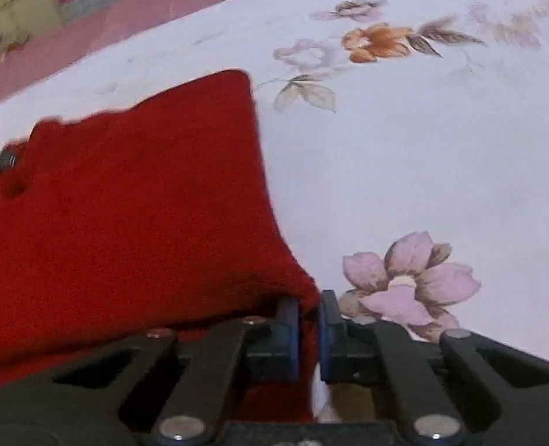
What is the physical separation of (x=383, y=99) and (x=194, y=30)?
0.760 feet

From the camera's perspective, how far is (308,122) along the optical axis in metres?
0.240

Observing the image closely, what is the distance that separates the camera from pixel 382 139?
8.42 inches

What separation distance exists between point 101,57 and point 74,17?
2.271 m

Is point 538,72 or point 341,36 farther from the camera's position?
point 341,36

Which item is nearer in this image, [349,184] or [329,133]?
[349,184]

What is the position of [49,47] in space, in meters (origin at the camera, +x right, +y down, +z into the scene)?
(-1.002, -0.746, 1.601)

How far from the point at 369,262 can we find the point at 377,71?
14.3 cm

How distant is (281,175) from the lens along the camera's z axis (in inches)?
8.51

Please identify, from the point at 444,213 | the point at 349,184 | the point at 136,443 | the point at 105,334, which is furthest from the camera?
the point at 349,184

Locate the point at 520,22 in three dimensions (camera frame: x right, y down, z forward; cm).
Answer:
(17.5, -14.5, 25.2)

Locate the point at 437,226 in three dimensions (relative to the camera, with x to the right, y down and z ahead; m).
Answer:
(0.067, 0.002, 0.170)

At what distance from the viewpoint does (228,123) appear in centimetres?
22.3

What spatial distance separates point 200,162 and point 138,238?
0.161ft

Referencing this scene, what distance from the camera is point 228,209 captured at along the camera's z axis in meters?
0.183

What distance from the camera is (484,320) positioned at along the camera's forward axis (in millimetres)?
138

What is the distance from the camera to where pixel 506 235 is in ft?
0.511

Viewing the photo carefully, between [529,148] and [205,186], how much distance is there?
15.6cm

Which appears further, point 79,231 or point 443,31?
point 443,31

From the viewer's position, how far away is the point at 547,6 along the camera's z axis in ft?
0.846

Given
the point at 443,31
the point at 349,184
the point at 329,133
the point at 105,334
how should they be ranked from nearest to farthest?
1. the point at 105,334
2. the point at 349,184
3. the point at 329,133
4. the point at 443,31

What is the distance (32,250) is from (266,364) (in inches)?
6.09

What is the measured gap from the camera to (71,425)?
0.056m
